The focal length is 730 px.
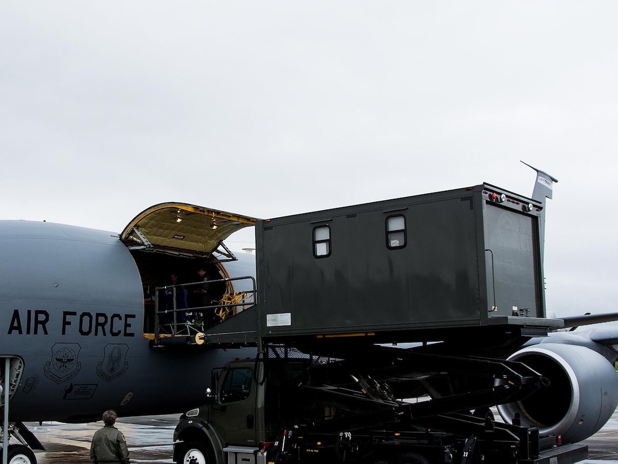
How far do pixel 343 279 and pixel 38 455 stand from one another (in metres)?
11.6

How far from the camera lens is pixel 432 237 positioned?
37.2 feet

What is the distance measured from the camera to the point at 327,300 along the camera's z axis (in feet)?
40.2

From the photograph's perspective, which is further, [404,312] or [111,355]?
[111,355]

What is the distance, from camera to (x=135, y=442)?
22.8 m

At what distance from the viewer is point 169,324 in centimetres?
1553

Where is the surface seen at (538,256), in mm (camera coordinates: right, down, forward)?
(3886, 435, 12643)

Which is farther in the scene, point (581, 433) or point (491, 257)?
point (581, 433)

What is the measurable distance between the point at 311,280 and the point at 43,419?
6.26 metres

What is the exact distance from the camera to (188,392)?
16.0 m

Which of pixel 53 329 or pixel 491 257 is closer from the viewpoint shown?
pixel 491 257

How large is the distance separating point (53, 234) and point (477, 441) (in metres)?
8.86

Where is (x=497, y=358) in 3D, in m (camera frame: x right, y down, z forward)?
(3.40, 2.31, 13.35)

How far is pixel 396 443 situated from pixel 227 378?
12.2 feet

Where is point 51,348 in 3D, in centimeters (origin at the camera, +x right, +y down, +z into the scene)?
(-478, 216, 1317)

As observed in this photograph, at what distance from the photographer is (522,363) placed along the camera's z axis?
1290 centimetres

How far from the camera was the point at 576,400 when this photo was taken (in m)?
13.5

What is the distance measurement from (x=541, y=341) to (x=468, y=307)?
210 inches

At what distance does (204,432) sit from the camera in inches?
516

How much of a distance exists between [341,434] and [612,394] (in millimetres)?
6249

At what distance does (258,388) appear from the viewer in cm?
1296
